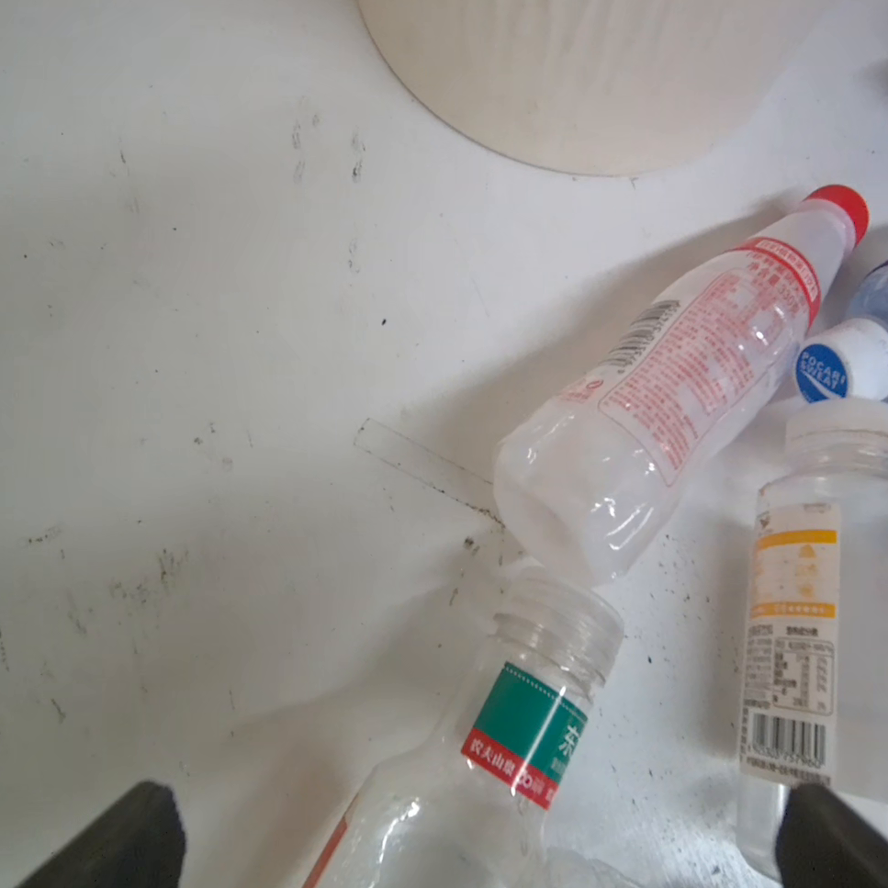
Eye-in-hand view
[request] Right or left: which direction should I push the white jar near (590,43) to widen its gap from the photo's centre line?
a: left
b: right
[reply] b
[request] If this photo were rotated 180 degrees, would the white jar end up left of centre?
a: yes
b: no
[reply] a
